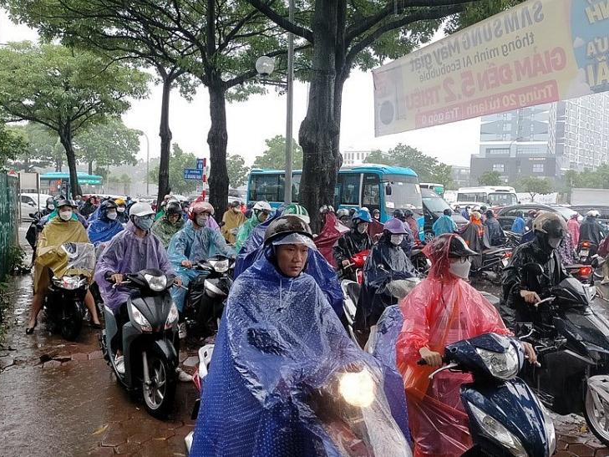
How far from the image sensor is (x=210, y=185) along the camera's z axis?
13471 mm

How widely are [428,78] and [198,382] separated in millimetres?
6423

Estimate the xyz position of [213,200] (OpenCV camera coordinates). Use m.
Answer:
(-2.43, -0.76, 13.48)

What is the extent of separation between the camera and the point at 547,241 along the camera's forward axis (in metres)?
3.85

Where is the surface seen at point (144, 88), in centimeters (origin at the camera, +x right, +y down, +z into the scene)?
(-649, -569, 2054)

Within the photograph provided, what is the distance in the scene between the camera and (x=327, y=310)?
2449 mm

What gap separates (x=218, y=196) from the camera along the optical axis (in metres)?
13.4

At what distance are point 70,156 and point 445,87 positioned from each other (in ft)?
61.3

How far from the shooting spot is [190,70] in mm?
13138

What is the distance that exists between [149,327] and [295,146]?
1811 inches

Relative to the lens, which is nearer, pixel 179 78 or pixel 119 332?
pixel 119 332

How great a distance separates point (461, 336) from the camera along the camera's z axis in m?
2.90

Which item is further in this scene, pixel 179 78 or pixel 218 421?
pixel 179 78

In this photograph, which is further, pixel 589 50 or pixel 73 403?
pixel 589 50

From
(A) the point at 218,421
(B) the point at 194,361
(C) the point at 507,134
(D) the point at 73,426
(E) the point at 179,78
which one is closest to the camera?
(A) the point at 218,421

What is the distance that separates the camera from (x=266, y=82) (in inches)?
630

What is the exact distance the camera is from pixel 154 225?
671 centimetres

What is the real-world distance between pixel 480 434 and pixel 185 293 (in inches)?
171

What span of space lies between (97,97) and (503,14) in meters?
18.7

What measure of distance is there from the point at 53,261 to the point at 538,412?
217 inches

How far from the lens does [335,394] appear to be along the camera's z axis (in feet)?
6.18

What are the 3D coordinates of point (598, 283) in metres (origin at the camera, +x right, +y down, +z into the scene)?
(6.21, 1.16, 10.47)

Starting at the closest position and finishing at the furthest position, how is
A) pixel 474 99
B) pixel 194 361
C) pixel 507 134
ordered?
1. pixel 194 361
2. pixel 474 99
3. pixel 507 134
